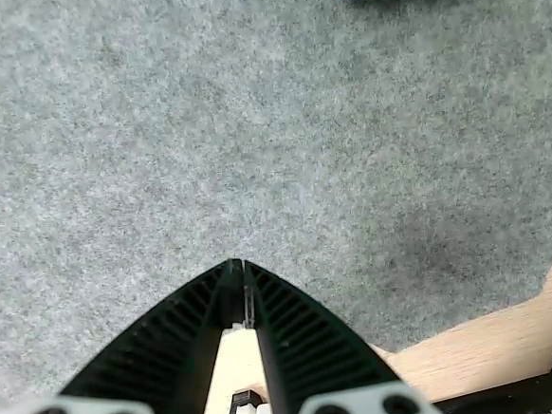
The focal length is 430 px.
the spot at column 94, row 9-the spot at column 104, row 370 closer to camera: The spot at column 104, row 370
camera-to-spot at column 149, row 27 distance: 203 mm
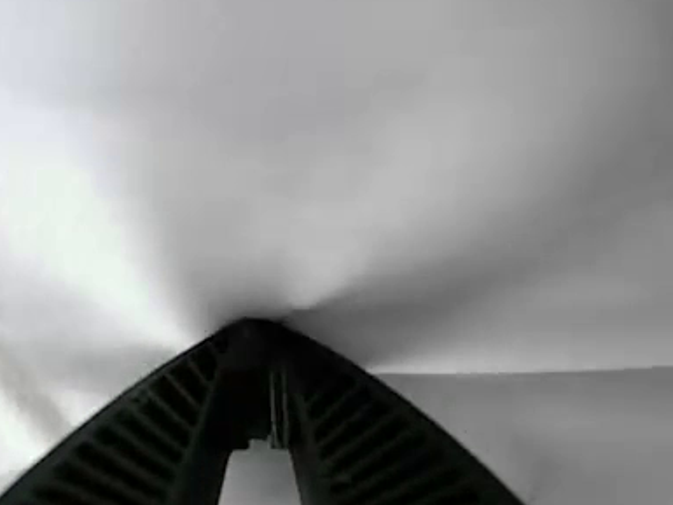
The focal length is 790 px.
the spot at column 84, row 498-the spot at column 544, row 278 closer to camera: The spot at column 84, row 498
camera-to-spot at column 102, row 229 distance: 103 mm
